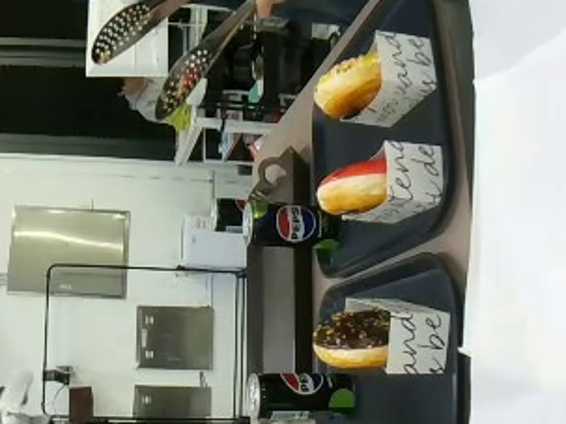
Of pixel [94, 217] and pixel [548, 86], the camera is closer to pixel [548, 86].
The camera is separated from pixel [169, 204] by 4.11 m.
From the viewpoint, pixel [122, 314] is farther than pixel [254, 92] by approximately 0.99 m.
Pixel [118, 148] sits 4.09 m from the camera.
Pixel [204, 320] sits 4.05 m from the camera.
